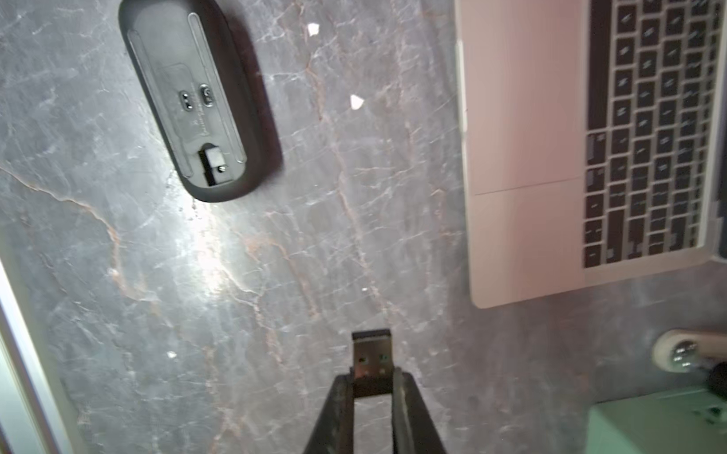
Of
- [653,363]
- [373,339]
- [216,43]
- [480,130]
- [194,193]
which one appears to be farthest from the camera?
[653,363]

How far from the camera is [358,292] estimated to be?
0.753 feet

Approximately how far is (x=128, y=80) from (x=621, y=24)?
12.70 inches

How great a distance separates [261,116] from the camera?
19.6 cm

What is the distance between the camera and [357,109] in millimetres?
200

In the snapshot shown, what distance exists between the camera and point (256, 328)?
0.227 m

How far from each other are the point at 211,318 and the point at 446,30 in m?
0.249

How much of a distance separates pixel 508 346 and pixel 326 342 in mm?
154

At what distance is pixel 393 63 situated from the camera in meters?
0.196

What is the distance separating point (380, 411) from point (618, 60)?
1.008ft

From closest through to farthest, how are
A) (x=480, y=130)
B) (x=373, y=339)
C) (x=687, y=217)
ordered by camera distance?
(x=373, y=339) < (x=480, y=130) < (x=687, y=217)

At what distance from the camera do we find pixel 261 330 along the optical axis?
0.228 m

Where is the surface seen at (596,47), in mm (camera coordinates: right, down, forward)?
(161, -115, 199)

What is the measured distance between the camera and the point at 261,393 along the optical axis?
0.786 ft

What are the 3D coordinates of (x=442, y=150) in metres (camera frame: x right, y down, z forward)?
(0.057, -0.052, 0.212)

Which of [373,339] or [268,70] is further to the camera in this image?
[268,70]

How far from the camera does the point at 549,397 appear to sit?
0.271 m

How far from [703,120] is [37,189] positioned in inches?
18.34

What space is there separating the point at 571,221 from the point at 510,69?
0.382 feet

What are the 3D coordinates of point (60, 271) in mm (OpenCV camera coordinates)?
(-202, 27, 204)

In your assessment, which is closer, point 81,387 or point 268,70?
point 268,70

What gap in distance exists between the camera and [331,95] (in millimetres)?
197

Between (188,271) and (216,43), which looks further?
(188,271)
